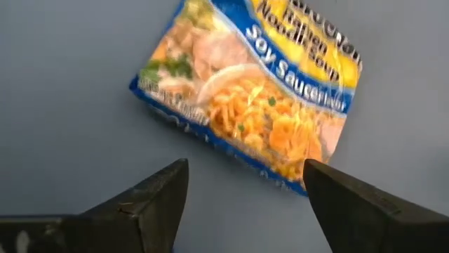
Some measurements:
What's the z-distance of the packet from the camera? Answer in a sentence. From where the picture was taken, the packet is about 118 mm away.
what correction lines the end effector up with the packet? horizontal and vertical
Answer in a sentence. For the TCP to aim directly at the packet, the required in-plane correction is 1 mm to the right and 41 mm up.
